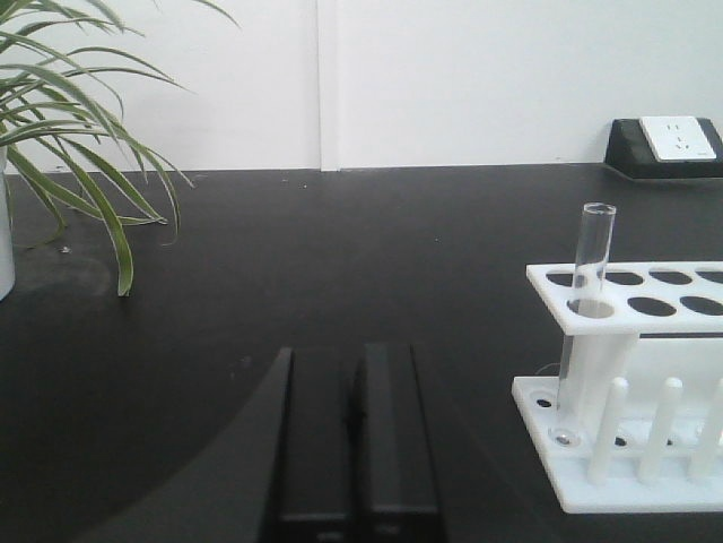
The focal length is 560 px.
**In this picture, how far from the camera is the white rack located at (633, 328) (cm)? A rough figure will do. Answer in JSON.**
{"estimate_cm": 29}

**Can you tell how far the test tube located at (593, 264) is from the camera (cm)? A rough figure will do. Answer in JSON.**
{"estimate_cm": 29}

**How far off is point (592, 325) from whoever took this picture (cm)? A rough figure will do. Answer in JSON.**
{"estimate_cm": 28}

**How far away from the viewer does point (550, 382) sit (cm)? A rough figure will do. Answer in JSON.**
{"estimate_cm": 38}

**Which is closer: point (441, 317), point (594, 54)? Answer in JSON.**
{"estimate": "point (441, 317)"}

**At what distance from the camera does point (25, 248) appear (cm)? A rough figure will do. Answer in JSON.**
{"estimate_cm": 59}

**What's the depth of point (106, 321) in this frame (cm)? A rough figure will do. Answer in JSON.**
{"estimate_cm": 46}

